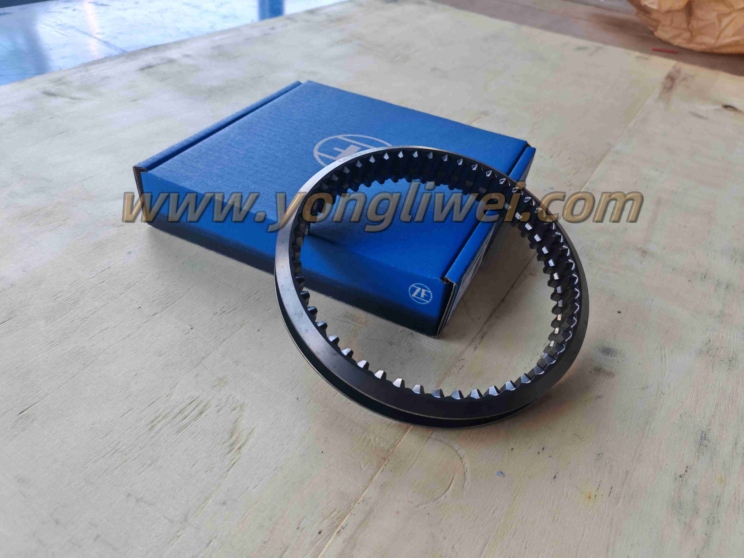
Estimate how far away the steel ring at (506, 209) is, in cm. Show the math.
Endpoints: (276, 290), (588, 290)
Actual size ≈ 16.7 cm
Apparent size = 588 − 276 = 312 px
Focal length ≈ 580 px
Distance from the camera = focal length × actual size ÷ apparent size = 580 × 16.7 ÷ 312 = 31.0 cm
